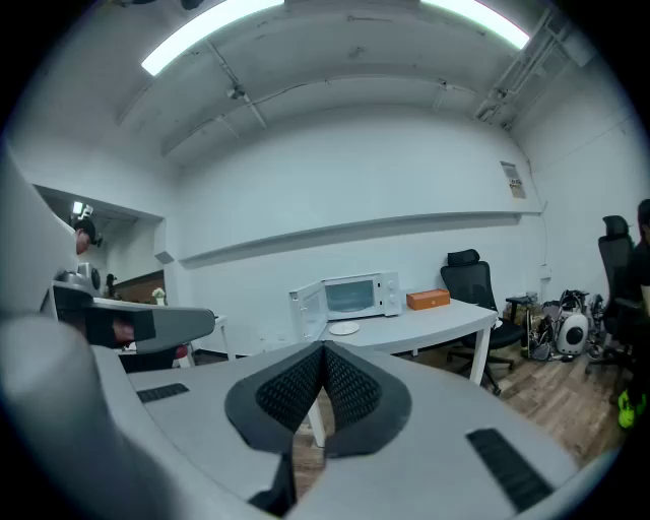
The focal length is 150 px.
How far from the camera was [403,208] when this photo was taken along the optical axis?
1.376m

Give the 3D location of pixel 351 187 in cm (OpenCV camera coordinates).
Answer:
(27.6, -77.5, 145.5)

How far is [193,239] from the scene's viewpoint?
1730 mm

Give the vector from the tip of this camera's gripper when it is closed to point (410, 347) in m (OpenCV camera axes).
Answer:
(0.360, 0.294, 0.429)

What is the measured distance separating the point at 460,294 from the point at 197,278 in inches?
127.69

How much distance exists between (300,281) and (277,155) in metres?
1.529

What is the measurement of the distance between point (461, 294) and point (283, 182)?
2165mm

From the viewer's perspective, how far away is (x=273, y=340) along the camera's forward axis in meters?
1.675

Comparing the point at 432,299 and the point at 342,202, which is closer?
the point at 432,299

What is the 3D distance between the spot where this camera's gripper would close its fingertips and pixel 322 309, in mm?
744

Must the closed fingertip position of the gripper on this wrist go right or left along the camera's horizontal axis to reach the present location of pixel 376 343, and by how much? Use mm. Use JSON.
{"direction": "right", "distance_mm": 212}

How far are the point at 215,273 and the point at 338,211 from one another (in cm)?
176.8

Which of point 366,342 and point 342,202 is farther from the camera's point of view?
point 342,202

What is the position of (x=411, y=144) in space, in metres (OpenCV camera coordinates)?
(1.011, -1.381, 1.377)

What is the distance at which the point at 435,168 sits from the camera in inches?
52.52

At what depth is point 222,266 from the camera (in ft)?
5.898

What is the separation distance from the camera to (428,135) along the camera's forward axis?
53.12 inches

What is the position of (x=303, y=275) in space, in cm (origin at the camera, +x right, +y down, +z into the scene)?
(-23.4, 13.3, 163.9)

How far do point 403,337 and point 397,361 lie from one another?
600 mm

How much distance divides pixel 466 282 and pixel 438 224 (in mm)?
686

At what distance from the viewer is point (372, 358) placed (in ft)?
0.279

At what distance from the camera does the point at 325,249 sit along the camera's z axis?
5.298 ft

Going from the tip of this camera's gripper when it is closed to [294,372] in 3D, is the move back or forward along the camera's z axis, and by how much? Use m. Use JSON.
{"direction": "back", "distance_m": 0.032}

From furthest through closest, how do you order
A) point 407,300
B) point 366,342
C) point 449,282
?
1. point 449,282
2. point 407,300
3. point 366,342

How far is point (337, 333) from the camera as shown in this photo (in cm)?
69.7

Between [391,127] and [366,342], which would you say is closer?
[366,342]

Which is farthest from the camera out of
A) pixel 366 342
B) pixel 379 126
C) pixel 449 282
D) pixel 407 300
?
pixel 379 126
